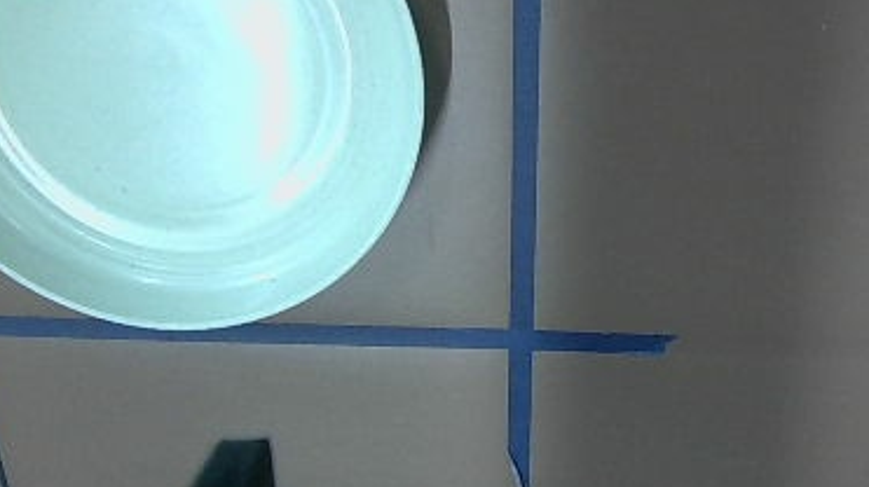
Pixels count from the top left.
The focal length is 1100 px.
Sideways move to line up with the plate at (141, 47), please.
Left by 15.6 centimetres
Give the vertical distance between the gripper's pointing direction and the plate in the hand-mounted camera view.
Up by 4.2 centimetres
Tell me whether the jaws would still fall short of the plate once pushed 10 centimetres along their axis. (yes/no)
Yes
